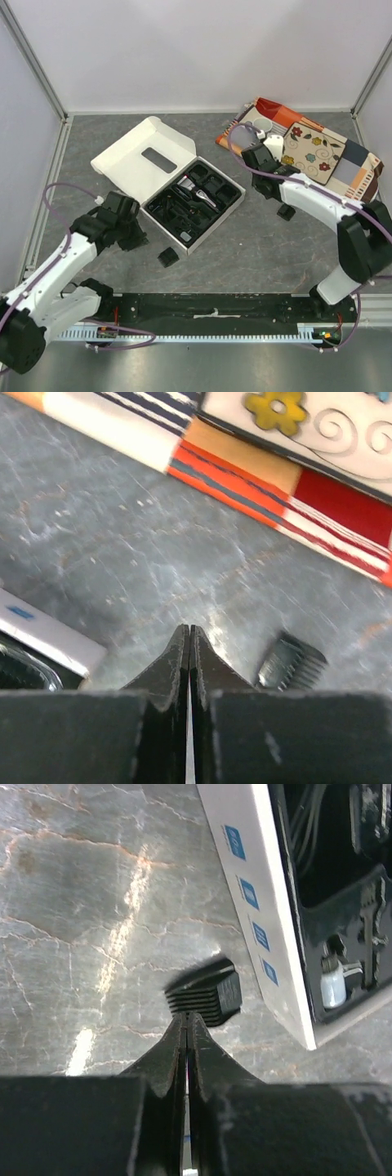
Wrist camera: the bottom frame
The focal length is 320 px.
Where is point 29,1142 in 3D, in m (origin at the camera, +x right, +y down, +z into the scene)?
(-0.016, 0.015, 0.030)

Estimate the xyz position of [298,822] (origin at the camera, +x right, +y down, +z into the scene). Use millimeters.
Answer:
(56, -86, 174)

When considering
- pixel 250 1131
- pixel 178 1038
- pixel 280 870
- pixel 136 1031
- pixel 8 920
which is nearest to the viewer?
pixel 250 1131

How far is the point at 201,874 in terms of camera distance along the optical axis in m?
0.192

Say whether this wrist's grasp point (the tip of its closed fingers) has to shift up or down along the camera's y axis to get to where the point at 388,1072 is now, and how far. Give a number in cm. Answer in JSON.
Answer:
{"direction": "down", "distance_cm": 11.1}

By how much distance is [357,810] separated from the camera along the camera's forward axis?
17.2cm

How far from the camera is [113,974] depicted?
0.202 meters

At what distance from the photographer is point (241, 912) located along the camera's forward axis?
205 millimetres

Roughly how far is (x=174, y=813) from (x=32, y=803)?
0.069 metres

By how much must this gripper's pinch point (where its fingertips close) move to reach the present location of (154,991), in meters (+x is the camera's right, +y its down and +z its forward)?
(-0.025, -0.011, 0.072)

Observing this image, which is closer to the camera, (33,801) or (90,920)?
(33,801)

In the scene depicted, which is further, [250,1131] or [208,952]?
[208,952]

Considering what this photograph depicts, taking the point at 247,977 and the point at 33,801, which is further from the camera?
the point at 247,977

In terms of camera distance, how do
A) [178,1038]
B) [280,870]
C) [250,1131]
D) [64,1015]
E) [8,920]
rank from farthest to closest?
[64,1015] > [8,920] > [280,870] > [178,1038] > [250,1131]

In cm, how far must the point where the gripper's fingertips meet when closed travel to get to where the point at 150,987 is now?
7.6

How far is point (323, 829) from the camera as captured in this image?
0.185m

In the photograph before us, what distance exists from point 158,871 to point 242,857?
0.164 feet

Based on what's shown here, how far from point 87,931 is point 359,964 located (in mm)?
172

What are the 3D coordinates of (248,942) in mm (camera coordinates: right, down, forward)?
(36, -26, 223)

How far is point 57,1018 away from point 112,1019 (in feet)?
0.116

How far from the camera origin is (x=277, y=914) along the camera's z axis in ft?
0.504

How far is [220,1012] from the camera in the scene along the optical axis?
0.236 m

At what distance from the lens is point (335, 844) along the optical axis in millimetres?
185

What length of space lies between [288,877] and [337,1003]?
0.110 m

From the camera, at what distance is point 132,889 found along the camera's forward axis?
0.180 metres

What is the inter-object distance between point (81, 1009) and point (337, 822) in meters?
0.190

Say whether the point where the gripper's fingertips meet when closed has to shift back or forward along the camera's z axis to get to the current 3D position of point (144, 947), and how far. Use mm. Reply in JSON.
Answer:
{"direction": "forward", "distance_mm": 53}
